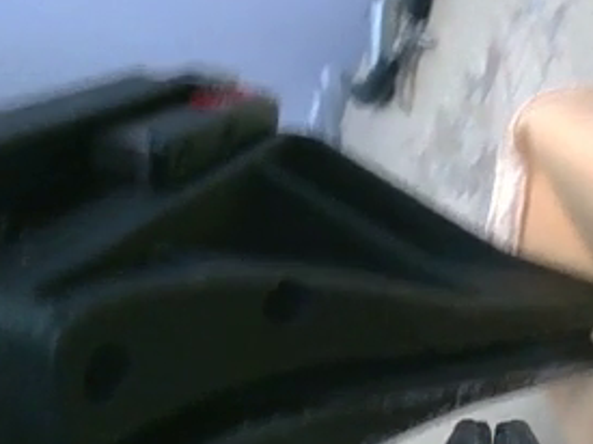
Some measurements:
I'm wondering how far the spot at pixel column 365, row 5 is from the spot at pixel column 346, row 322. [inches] around 17.3 in
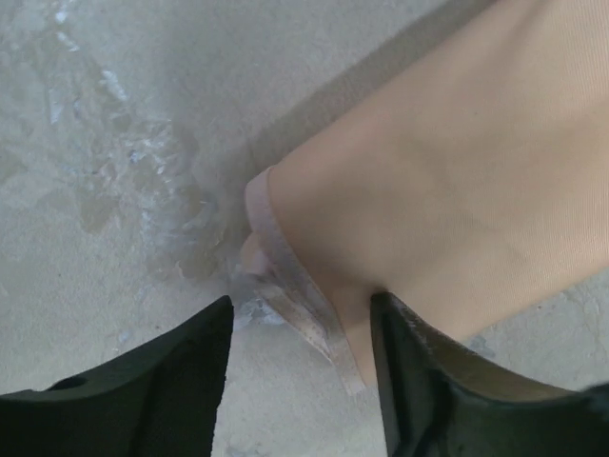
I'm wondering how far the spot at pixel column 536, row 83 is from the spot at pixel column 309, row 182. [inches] around 2.5 in
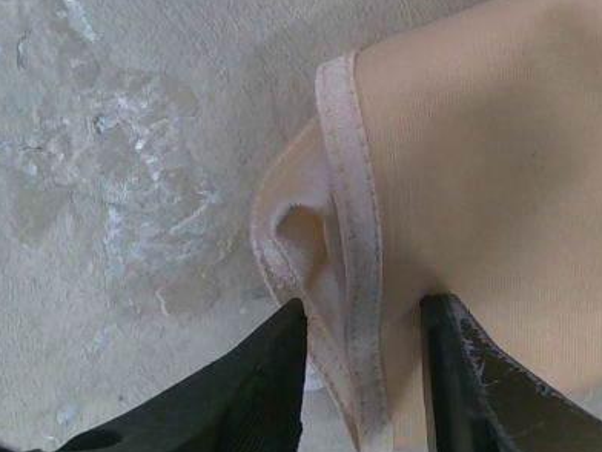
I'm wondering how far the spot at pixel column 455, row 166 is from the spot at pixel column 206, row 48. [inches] around 2.2 in
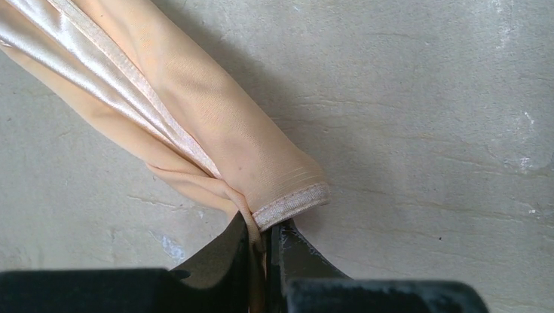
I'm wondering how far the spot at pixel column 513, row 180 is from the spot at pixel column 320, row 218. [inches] around 3.7 in
